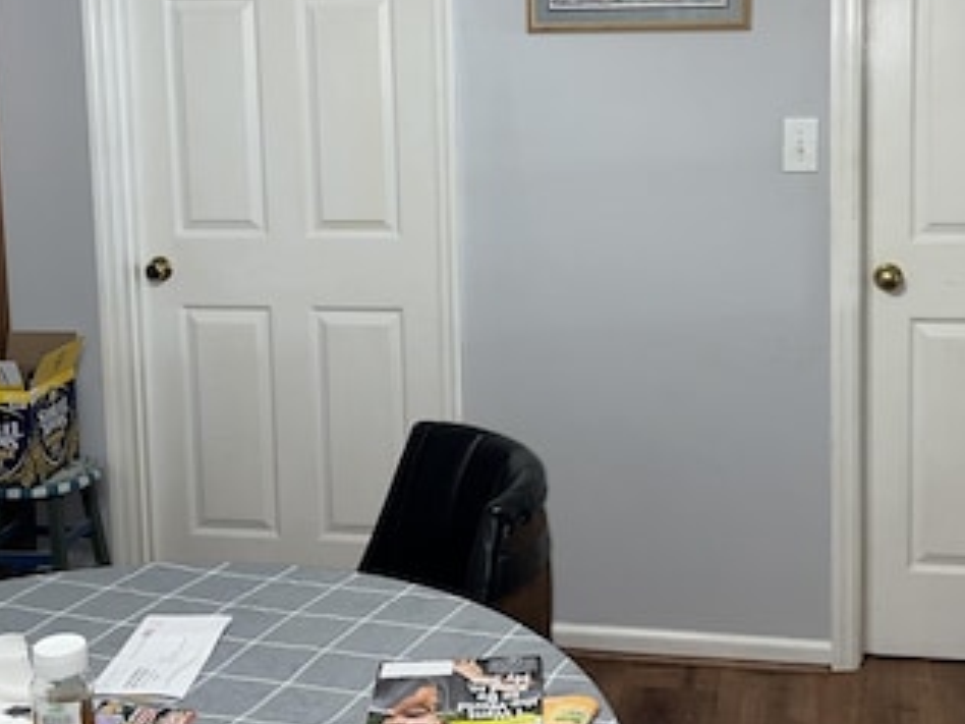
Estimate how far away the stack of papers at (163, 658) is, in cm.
182.8
